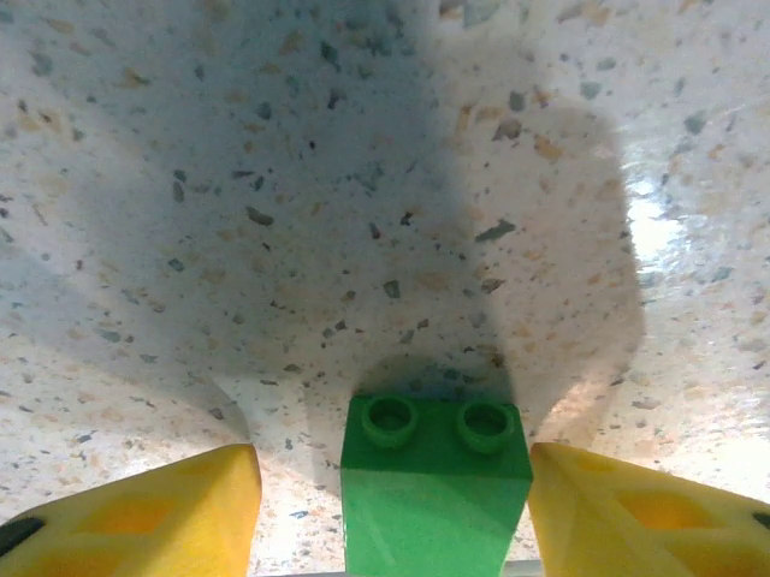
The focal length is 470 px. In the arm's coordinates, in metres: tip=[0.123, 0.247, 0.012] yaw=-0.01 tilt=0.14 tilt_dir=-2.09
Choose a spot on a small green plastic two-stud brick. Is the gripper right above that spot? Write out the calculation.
Small green plastic two-stud brick: at (433, 493)
Spot straight below the gripper: (393, 468)
Error right in the picture ≈ 0.007 m
Error up in the picture ≈ 0.009 m (measured in the arm's xy plane; from this camera angle, the point appears below the landing spot)
Picture right, in the arm's axes = (cos(yaw), sin(yaw)) = (cos(-0.01), sin(-0.01)) = (1.000, -0.010)
Picture up, in the arm's axes = (-sin(yaw), cos(yaw)) = (0.010, 1.000)
Move = error right × picture right + error up × picture up = 0.007 × (1.000, -0.010) + 0.009 × (0.010, 1.000) = (0.007, 0.009) m
New position = tip + move = (0.123, 0.247) + (0.007, 0.009) = (0.130, 0.256) m
Length of the move = √(0.007² + 0.009²) = 0.011 m
Lined up (within 0.02 m)? 0.011 < 0.02, so yes
